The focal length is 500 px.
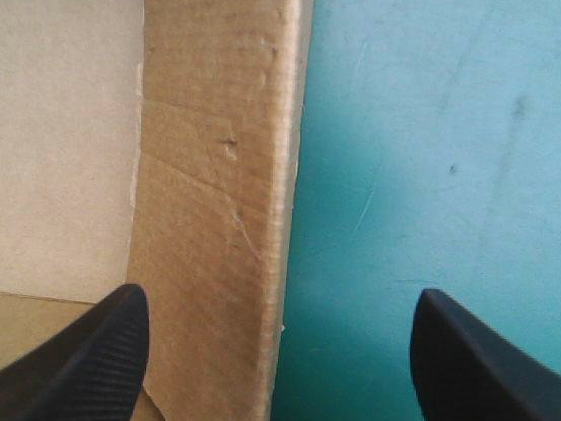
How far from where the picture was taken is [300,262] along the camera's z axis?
0.765 ft

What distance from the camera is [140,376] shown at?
118mm

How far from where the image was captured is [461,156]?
219mm

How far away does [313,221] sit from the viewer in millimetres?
229

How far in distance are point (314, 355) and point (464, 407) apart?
0.496 feet

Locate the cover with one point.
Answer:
(210, 153)

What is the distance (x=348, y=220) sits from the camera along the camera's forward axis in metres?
0.228

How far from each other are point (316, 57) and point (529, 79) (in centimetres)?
9.0

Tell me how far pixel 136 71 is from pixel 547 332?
21.8cm

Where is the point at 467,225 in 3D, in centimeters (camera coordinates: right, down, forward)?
(8.3, 0.7, 22.4)

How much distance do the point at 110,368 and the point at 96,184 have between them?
0.152 m

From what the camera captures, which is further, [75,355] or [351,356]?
[351,356]

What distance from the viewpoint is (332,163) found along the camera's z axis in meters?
0.224

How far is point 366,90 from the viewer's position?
0.712ft

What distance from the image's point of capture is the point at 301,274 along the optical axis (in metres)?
0.234

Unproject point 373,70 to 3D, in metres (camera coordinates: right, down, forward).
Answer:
(0.040, -0.061, 0.215)

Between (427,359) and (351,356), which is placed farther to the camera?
(351,356)
